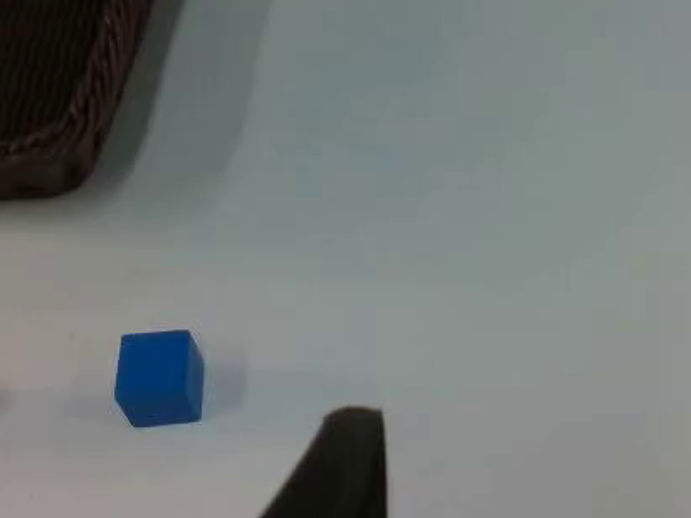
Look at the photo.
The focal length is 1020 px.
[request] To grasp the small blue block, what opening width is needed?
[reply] 38mm
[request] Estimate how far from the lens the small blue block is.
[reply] 417mm
